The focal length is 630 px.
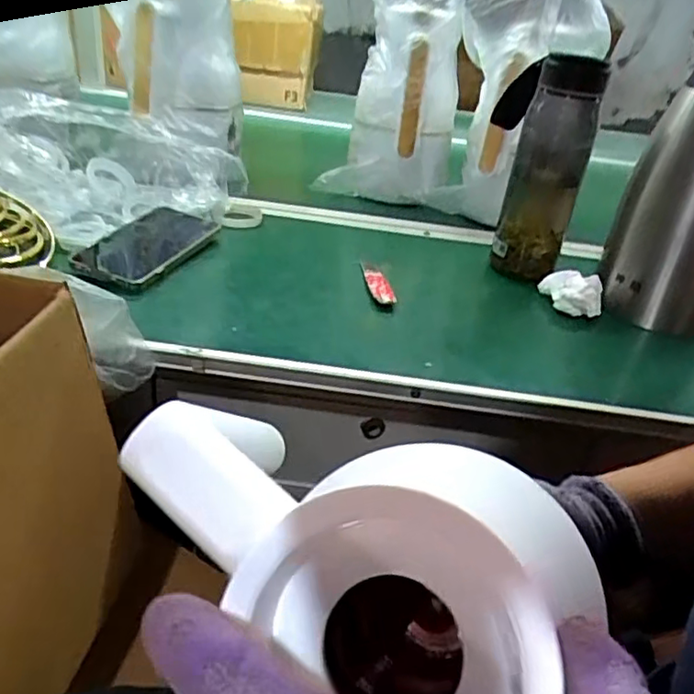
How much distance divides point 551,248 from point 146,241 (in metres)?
0.544

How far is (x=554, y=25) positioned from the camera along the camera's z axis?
72.9 cm

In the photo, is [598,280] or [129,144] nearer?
[598,280]

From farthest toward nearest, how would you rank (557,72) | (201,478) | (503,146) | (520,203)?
(503,146) > (520,203) > (557,72) > (201,478)

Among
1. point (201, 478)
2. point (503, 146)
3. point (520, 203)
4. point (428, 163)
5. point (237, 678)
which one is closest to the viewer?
point (237, 678)

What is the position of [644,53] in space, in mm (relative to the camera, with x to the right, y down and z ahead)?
(1157, -1139, 2450)

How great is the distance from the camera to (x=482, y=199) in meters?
0.817

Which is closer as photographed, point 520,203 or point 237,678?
point 237,678

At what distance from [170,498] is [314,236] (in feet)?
2.100

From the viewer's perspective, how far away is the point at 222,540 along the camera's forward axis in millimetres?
186

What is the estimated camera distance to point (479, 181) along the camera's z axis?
0.795m

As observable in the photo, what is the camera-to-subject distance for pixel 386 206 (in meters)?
0.993

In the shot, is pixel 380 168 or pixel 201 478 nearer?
pixel 201 478

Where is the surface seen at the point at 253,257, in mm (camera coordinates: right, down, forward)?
(-100, -96, 677)

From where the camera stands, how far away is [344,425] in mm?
563

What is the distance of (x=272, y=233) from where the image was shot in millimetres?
785

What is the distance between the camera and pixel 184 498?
0.192 metres

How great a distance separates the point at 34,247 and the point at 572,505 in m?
0.550

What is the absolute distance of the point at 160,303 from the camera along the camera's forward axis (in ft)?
1.861

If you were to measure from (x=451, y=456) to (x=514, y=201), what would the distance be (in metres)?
0.483

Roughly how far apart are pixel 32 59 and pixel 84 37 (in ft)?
0.897

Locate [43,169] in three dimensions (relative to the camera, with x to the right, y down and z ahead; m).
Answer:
(-0.314, -0.184, 0.653)

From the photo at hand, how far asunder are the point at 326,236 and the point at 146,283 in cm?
28.7
